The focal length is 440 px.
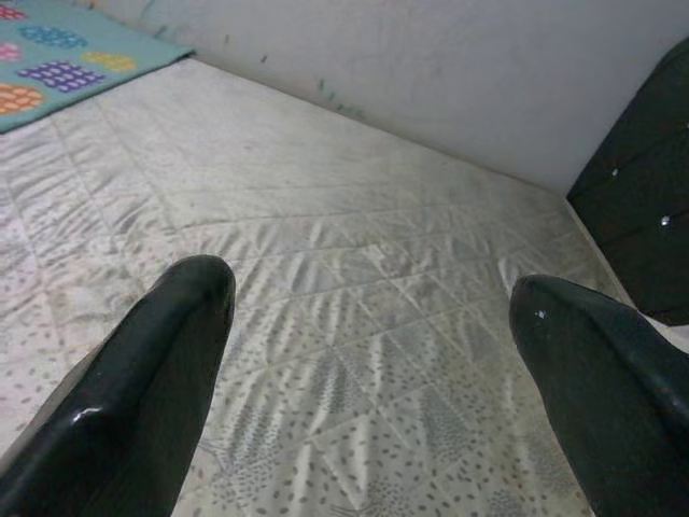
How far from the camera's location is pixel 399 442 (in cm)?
51.4

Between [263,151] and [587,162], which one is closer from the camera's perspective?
[263,151]

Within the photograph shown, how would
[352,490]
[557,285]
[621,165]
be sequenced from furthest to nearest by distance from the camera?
[621,165] > [352,490] > [557,285]

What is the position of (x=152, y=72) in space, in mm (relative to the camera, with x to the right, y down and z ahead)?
(-505, -475, 1107)

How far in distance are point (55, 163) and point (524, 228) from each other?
1008 mm

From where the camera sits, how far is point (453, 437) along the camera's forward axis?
1.787ft

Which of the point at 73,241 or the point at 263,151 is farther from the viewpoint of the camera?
the point at 263,151

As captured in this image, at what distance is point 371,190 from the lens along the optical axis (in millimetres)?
996

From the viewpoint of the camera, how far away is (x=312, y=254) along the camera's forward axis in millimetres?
736

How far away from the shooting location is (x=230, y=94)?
3.818 ft

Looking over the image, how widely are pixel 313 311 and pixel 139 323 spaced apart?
1.859 ft

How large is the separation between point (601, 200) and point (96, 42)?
4.605 feet

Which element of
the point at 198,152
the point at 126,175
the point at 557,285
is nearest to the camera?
the point at 557,285

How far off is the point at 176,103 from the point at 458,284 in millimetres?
765

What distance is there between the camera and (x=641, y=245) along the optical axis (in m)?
1.00

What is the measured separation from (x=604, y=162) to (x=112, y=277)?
1.27 metres

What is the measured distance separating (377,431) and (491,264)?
517mm

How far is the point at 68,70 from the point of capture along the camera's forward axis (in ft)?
3.15

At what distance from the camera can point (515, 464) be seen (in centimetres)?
54.6

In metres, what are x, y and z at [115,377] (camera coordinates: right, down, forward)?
(-0.033, 0.017, 0.060)

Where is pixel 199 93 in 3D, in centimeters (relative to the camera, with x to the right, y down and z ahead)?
(-38.2, -42.1, 110.5)

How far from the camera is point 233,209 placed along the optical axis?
0.76m

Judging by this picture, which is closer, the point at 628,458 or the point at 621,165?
the point at 628,458
